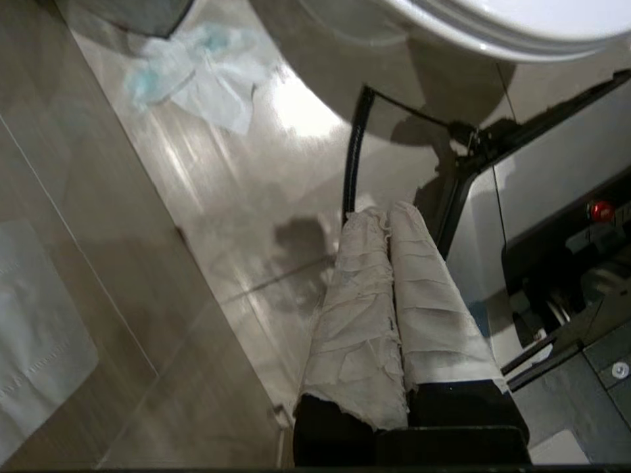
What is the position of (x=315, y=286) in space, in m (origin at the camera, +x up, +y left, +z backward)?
(-0.089, -0.002, -0.767)

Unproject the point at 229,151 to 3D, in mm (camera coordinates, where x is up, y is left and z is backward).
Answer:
(142, 143, -728)

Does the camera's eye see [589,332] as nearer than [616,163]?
Yes

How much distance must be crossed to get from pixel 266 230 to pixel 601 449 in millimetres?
568

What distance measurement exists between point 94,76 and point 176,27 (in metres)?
0.161

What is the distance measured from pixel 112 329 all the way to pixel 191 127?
392 mm

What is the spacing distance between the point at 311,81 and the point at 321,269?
12.57 inches

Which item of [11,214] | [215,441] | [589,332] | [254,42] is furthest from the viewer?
[254,42]

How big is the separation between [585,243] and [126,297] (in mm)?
557

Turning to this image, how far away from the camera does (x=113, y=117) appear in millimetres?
719

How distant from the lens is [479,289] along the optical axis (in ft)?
1.674

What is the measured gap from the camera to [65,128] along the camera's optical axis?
0.564 metres

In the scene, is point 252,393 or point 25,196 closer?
point 25,196

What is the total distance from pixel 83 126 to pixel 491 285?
585 mm

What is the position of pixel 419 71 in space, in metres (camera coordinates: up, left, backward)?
(0.270, -0.172, -0.692)

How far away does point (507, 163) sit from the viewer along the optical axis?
475 millimetres

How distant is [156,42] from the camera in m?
0.705

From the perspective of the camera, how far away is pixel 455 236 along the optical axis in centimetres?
50.0

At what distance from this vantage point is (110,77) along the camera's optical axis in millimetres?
731

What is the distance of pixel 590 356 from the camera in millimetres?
281

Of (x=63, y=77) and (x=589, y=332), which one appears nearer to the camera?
(x=589, y=332)

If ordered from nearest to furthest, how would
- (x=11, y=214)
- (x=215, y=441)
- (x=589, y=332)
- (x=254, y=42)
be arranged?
(x=589, y=332) < (x=11, y=214) < (x=215, y=441) < (x=254, y=42)

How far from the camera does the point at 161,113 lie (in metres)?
0.731
